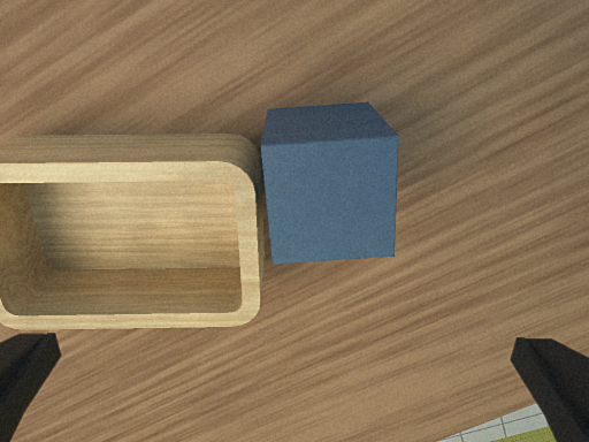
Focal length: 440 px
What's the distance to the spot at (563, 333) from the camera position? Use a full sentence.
The estimated depth of the spot at (563, 333) from the camera is 0.230 metres.

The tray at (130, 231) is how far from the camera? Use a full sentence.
In camera coordinates, the tray at (130, 231) has a depth of 0.197 metres.

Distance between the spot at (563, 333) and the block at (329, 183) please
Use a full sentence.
The 3D distance between the spot at (563, 333) and the block at (329, 183) comes to 0.174 metres.

